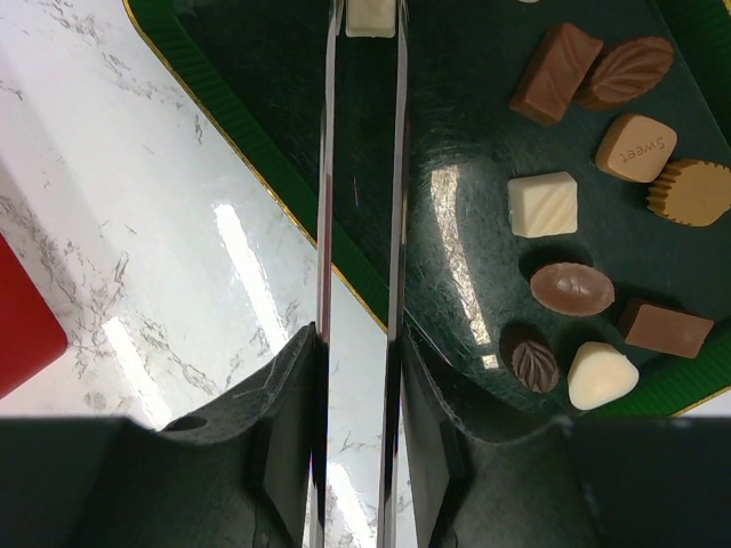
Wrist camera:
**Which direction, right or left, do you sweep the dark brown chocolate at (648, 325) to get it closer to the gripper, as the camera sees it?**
left

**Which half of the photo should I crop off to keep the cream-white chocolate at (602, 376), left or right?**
left

